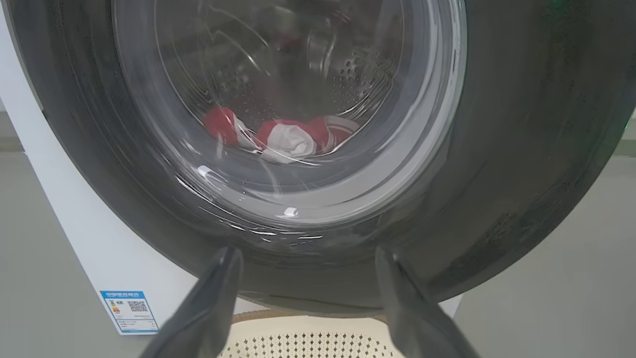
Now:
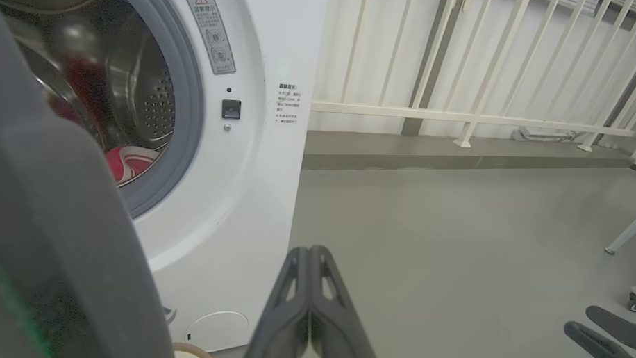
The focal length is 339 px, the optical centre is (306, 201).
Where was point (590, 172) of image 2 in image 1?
out of view
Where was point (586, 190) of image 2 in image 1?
out of view
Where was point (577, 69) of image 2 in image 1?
out of view
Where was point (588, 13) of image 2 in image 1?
out of view
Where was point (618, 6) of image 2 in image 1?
out of view
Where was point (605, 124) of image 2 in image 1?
out of view
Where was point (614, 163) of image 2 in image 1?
out of view
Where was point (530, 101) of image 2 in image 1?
out of view
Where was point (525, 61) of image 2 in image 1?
out of view
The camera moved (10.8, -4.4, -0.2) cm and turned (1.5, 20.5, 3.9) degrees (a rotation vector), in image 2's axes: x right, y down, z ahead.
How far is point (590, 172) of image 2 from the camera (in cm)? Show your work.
Match in image 1: out of view, so can't triangulate
Estimated depth ≈ 181.4 cm
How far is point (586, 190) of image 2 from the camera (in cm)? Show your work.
Match in image 1: out of view, so can't triangulate
Estimated depth ≈ 158.2 cm
